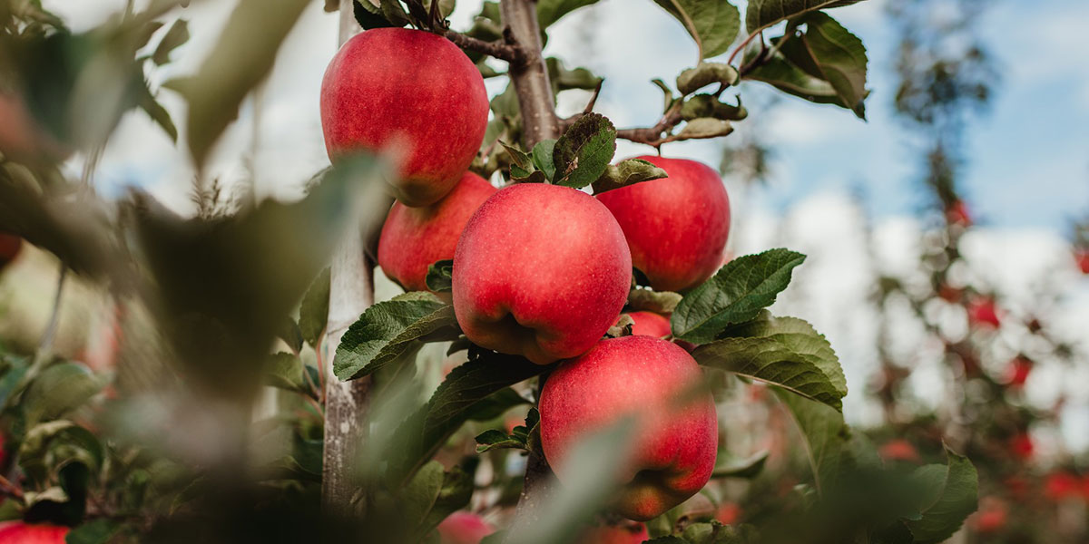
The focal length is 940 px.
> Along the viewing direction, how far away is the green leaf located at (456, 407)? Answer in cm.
About 42.3 centimeters.
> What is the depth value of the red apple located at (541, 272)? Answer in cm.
About 38.1 centimeters.
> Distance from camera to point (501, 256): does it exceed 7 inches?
Yes.
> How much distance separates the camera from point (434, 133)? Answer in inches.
About 16.5 inches.
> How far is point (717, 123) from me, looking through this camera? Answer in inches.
About 18.6 inches.
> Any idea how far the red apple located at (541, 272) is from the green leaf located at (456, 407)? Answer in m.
About 0.084 meters.
